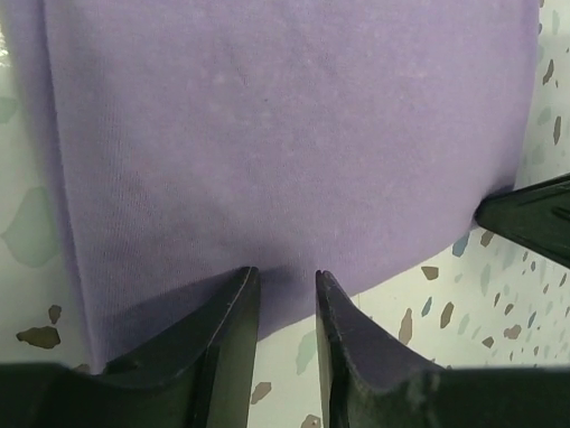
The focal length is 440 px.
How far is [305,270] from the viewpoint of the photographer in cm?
16.4

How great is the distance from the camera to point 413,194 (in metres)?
0.20

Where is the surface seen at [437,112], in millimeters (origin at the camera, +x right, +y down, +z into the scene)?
(69, -46, 192)

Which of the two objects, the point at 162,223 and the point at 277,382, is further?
the point at 277,382

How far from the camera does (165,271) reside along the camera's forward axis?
12.9cm

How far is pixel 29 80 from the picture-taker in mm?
105

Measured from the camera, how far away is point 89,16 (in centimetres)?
10.7

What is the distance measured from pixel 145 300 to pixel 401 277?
0.432 ft

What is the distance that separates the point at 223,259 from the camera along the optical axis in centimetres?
14.0

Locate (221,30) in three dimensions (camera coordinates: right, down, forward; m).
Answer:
(-0.018, -0.053, 0.126)

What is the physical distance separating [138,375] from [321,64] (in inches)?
4.65

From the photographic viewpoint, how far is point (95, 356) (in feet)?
0.40

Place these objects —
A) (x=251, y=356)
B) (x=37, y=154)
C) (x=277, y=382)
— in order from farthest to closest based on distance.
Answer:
(x=277, y=382)
(x=251, y=356)
(x=37, y=154)

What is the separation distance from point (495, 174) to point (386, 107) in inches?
4.01

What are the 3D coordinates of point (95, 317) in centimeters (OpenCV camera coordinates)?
(-5.1, 2.8, 12.0)

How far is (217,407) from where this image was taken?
0.275ft

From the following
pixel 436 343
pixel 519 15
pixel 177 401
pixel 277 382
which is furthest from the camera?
pixel 436 343

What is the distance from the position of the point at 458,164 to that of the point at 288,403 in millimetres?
137

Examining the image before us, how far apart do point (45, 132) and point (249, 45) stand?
0.202ft

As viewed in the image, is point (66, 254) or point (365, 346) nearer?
point (365, 346)

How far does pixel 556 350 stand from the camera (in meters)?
0.39
